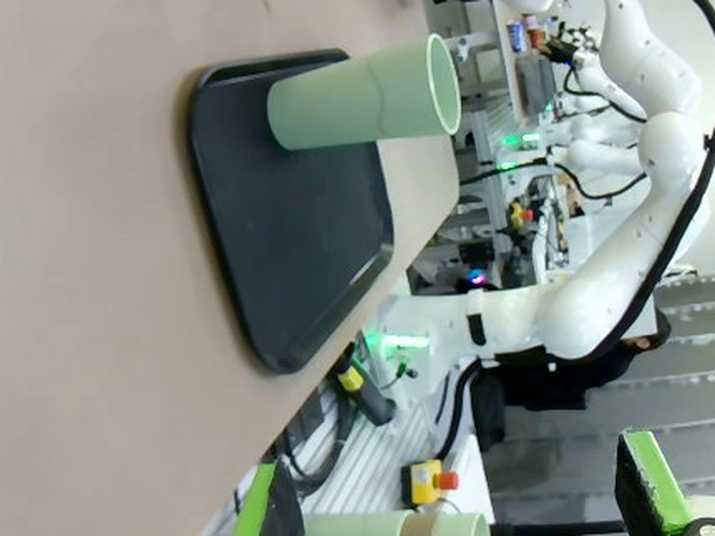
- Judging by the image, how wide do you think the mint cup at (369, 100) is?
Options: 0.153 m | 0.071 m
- 0.071 m
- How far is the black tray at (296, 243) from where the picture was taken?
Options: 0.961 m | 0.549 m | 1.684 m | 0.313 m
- 0.549 m
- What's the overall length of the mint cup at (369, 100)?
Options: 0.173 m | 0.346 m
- 0.173 m
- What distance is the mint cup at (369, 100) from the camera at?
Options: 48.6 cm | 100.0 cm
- 48.6 cm
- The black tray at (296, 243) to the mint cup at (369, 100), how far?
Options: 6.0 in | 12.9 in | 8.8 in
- 6.0 in
